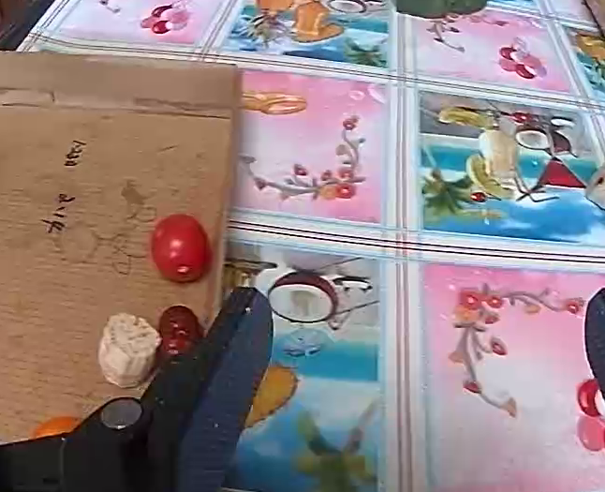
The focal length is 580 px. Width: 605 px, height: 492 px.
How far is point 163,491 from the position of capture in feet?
0.24

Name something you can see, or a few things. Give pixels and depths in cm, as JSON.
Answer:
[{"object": "dark red fruit", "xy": [181, 327], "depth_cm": 23.8}, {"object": "red tomato", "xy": [181, 249], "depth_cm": 25.8}, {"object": "flat cardboard tray", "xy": [77, 171], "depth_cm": 31.7}]

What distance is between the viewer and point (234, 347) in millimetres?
105

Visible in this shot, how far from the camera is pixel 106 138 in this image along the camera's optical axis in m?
0.34

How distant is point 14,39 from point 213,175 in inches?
9.05

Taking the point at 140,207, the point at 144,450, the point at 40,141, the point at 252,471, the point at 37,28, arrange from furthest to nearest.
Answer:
the point at 37,28 > the point at 40,141 > the point at 140,207 > the point at 252,471 > the point at 144,450

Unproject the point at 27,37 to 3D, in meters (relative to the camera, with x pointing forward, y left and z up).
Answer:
(0.402, 0.227, 0.151)

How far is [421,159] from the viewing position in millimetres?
344

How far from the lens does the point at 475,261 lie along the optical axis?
0.29 metres

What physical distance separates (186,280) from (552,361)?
0.578ft

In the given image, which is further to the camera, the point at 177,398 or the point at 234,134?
the point at 234,134

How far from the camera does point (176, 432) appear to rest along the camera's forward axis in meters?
0.08

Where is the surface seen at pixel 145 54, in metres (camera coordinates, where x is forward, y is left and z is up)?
(0.397, 0.120, 0.133)

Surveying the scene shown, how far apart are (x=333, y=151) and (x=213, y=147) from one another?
73 millimetres

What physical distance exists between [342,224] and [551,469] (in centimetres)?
16.3

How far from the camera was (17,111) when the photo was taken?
1.136ft

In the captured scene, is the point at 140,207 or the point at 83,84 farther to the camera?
the point at 83,84

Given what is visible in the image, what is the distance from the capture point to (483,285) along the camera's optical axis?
0.28m
